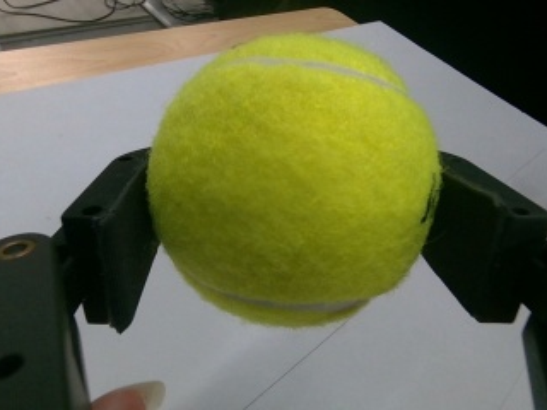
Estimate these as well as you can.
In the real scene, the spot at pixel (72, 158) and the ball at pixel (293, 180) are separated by 250 mm, point to point.
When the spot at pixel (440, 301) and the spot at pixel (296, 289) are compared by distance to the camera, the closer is the spot at pixel (296, 289).
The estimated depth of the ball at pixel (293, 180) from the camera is 73 mm.
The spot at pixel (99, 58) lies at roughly 395 mm from the camera.
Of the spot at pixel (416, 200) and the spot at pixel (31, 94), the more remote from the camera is the spot at pixel (31, 94).
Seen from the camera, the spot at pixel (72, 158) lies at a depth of 269 mm.
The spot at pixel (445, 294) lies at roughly 268 mm from the camera.
